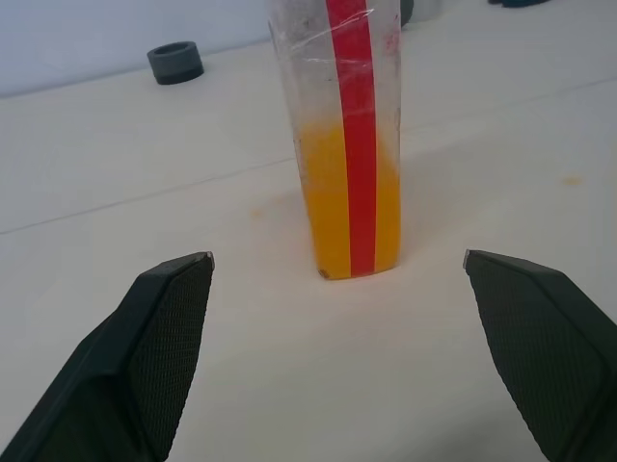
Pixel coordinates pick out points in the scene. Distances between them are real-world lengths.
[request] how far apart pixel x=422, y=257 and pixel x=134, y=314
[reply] 0.155 m.
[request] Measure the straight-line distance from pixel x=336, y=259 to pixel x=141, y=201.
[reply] 0.170 m.
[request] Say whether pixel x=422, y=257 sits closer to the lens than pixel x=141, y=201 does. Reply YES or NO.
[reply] YES.
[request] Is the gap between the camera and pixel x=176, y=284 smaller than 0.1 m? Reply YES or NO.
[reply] YES.
